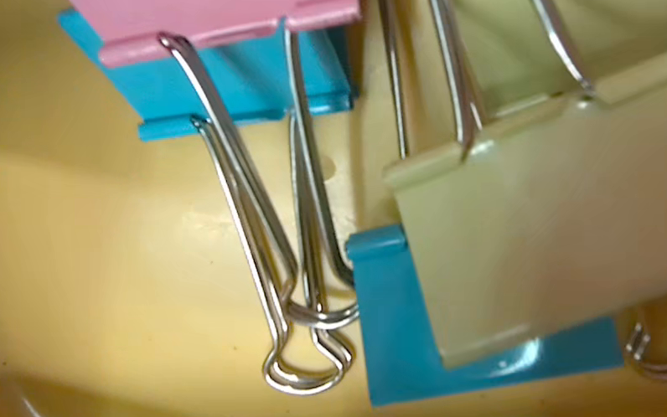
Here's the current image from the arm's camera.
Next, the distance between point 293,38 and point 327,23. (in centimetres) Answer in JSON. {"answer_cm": 0.8}
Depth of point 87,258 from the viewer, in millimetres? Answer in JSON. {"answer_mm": 166}
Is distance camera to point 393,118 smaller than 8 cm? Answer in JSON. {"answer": false}
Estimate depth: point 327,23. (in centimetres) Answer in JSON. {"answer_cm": 10.5}
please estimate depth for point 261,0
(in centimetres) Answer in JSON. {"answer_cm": 10.5}
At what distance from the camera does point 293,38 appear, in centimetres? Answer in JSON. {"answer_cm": 11.0}
